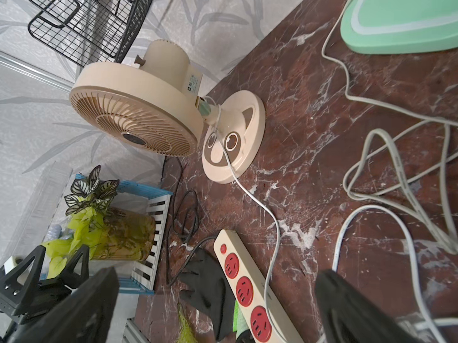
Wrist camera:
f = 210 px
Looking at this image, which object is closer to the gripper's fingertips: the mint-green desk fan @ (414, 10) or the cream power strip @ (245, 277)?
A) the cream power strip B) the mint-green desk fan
A
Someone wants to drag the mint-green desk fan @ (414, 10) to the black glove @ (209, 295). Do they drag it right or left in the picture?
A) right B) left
B
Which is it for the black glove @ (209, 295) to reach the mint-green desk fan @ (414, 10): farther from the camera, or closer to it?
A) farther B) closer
B
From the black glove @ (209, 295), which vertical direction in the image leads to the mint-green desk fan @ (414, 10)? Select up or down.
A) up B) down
A
